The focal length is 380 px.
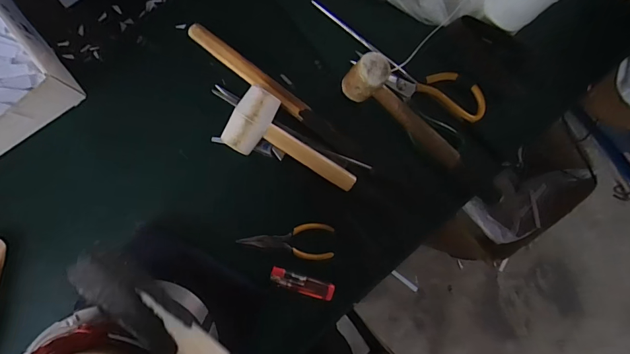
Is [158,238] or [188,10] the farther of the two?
[188,10]

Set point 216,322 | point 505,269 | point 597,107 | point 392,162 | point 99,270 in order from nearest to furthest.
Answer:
point 99,270
point 216,322
point 392,162
point 597,107
point 505,269

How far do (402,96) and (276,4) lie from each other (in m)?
0.215

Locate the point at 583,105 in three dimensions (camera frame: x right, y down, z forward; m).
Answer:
(0.601, -0.160, 0.843)

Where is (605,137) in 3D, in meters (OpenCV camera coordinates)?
(0.702, -0.096, 0.908)

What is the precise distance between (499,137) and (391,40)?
206mm

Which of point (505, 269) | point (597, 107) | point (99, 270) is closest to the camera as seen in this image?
point (99, 270)

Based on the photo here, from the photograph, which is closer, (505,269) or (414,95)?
(414,95)

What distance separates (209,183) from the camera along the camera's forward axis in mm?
486

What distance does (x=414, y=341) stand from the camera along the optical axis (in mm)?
1304

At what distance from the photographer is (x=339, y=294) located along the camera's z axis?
0.489 m

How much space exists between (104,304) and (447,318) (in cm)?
128.9

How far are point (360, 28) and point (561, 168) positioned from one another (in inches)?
27.37

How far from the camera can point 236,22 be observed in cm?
51.5

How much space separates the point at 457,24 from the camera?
0.506 meters

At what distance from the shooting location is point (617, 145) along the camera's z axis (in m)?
0.930

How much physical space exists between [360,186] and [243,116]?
0.565 ft

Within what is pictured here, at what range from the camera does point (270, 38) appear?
518 mm

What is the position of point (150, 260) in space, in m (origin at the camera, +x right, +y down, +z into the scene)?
(-0.193, 0.098, 0.443)

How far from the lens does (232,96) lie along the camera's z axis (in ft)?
1.609

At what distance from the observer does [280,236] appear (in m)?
0.483

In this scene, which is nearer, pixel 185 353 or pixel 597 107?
pixel 185 353

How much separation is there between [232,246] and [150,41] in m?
0.285
